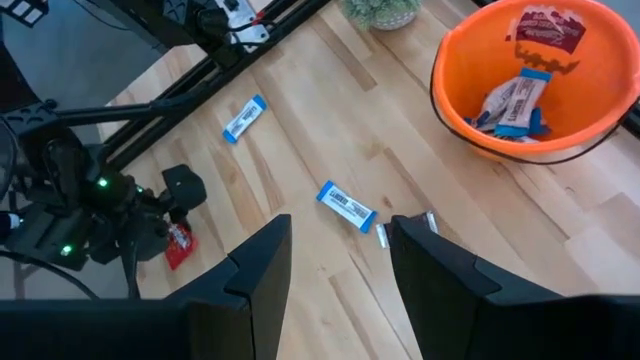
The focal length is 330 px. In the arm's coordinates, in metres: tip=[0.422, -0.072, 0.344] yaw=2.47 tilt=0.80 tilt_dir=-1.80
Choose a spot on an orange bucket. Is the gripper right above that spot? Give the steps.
Orange bucket: pixel (565, 38)
Where the gripper would land: (439, 279)
Offset right in the picture ≈ 0.161 m
Offset up in the picture ≈ 0.234 m
Picture right, in the arm's axes = (cos(yaw), sin(yaw)) = (cos(2.47), sin(2.47)) = (-0.783, 0.622)
Picture up, in the arm's axes = (-sin(yaw), cos(yaw)) = (-0.622, -0.783)
Move = offset right * picture right + offset up * picture up = 0.161 * (-0.783, 0.622) + 0.234 * (-0.622, -0.783) = (-0.272, -0.083) m
New position = tip + move = (0.422, -0.072) + (-0.272, -0.083) = (0.150, -0.155) m
Distance to move = sqrt((-0.272)^2 + (-0.083)^2) = 0.284 m
Lined up (within 0.02 m)? 0.284 >= 0.02, so no
